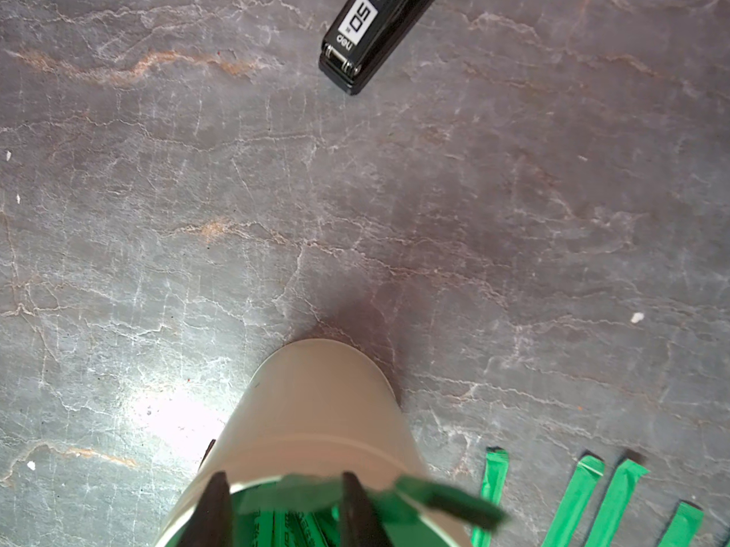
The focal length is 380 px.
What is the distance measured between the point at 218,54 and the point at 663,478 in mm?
381

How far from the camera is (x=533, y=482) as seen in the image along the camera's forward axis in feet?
0.90

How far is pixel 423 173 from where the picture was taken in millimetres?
259

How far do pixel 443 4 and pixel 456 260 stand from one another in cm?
14.8

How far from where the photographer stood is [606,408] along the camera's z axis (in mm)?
278

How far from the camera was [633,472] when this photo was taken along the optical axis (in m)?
0.28

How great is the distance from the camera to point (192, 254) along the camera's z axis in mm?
245

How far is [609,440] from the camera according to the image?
279mm

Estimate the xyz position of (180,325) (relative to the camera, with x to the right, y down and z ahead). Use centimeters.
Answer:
(-12.8, 3.4, 24.6)

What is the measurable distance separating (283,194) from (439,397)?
161 millimetres

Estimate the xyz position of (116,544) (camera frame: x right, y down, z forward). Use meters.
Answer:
(-0.180, 0.185, 0.247)

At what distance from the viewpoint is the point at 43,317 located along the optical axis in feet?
0.77

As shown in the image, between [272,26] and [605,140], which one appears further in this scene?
[605,140]

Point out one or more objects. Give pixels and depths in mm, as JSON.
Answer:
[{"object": "black stapler", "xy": [387, 9], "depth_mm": 214}]

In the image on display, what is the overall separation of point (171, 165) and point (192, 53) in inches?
2.74

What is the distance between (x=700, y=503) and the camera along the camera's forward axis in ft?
0.94

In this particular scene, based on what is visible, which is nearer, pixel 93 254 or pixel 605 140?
pixel 93 254
